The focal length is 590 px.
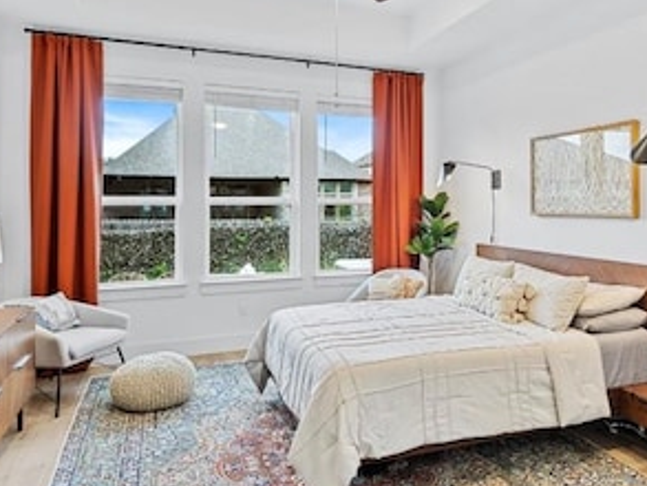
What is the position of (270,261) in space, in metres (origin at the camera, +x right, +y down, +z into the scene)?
(-0.46, 0.16, 5.61)

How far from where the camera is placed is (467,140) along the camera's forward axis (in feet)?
17.7

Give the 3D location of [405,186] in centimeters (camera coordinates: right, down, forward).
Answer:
(83, -57, 569)

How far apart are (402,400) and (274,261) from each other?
301 centimetres

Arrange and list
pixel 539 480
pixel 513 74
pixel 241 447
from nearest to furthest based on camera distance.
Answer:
pixel 539 480, pixel 241 447, pixel 513 74

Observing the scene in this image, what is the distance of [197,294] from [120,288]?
2.02 ft

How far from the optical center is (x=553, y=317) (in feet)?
10.8

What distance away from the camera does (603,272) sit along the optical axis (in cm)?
374

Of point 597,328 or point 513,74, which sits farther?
point 513,74

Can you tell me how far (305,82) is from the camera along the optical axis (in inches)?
213

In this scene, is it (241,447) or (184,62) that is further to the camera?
(184,62)

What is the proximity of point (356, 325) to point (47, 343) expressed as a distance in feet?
6.32

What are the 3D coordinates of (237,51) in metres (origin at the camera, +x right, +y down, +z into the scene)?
(-0.72, -1.67, 5.13)

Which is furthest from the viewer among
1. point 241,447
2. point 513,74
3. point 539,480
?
point 513,74

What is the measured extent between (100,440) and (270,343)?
1.06 meters

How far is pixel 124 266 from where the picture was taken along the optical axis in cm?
521

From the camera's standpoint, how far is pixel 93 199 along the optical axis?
4.86 metres

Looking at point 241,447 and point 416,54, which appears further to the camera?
point 416,54

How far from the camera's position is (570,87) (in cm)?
402

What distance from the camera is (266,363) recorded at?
12.9 ft

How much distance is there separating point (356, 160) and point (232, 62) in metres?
1.46

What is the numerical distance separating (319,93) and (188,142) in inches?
49.6

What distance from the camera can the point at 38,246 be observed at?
15.7 ft
